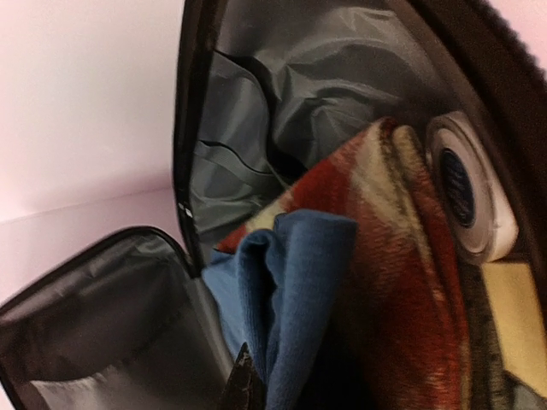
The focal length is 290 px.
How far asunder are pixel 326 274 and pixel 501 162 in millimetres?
66

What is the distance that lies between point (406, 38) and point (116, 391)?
1.545 ft

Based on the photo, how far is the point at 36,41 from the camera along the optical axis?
17.4 centimetres

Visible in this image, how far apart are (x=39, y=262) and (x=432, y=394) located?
2.036 feet

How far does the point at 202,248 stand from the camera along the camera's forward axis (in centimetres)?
40.1

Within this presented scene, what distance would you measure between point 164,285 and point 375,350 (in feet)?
1.462

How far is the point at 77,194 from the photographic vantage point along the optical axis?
1.526ft

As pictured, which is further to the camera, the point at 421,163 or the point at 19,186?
the point at 19,186

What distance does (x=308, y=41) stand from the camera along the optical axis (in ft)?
0.524

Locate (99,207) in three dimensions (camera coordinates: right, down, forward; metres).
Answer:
(-0.331, 0.004, 0.517)

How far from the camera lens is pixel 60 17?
0.166m

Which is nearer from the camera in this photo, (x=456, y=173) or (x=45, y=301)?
(x=456, y=173)

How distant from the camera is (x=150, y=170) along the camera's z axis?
484 mm

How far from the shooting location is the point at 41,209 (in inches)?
18.00

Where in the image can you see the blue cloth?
(291, 282)

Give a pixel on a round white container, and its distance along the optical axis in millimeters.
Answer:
[470, 196], 92 millimeters

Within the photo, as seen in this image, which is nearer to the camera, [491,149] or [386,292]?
[491,149]

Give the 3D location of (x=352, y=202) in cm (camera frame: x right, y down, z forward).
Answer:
(3.8, -0.2, 12.7)

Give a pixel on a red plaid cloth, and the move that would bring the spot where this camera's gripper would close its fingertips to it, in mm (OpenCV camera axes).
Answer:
[385,257], offset (46, -31, 14)

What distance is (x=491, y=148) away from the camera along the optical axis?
0.074m
